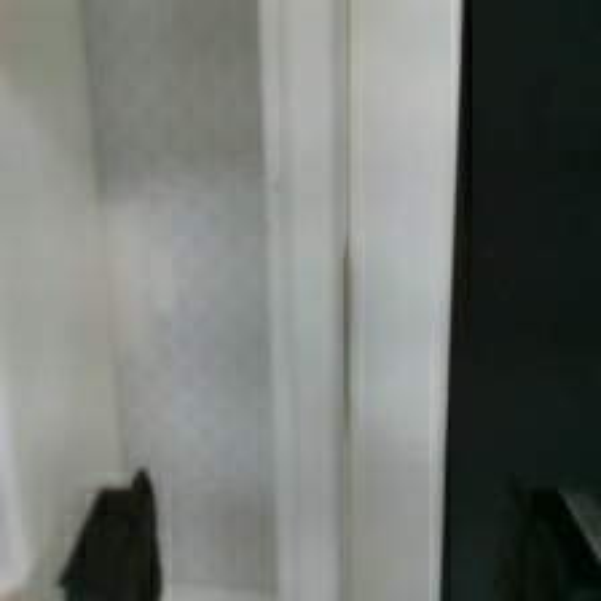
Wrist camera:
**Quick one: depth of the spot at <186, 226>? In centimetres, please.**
12.1 cm

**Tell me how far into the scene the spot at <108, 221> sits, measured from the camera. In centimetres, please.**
12.4 cm

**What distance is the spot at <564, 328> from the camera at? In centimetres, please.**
11.0 cm

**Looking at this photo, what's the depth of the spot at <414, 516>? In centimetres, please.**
9.3 cm

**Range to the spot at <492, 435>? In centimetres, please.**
11.7 cm

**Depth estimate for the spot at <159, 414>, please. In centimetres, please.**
13.1 cm

